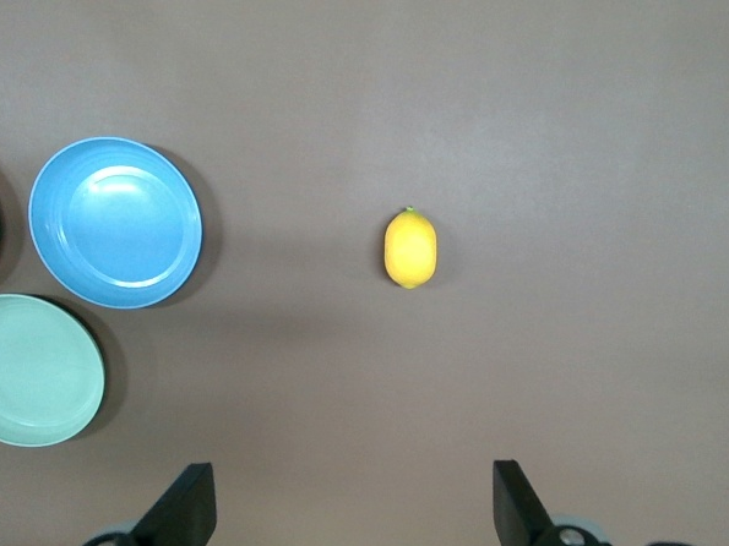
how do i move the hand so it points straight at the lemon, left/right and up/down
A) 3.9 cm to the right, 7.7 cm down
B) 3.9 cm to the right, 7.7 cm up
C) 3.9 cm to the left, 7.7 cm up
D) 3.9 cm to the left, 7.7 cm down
B
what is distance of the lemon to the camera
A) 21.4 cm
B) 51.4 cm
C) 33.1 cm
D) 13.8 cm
B
